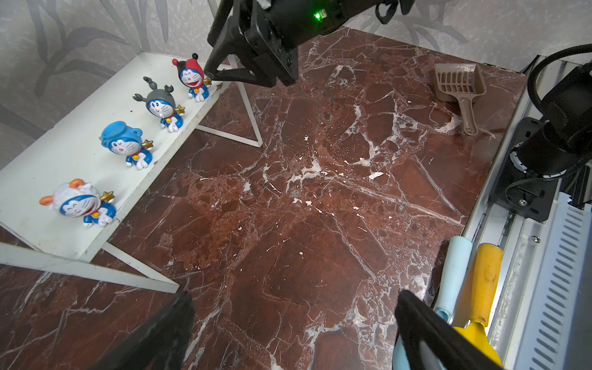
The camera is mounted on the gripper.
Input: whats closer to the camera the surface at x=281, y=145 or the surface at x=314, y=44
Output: the surface at x=281, y=145
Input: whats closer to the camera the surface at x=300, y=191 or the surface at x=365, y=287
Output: the surface at x=365, y=287
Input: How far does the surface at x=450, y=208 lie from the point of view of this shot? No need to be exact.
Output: ~339 millimeters
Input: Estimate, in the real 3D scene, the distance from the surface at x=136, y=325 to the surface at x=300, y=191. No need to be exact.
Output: ~318 millimeters
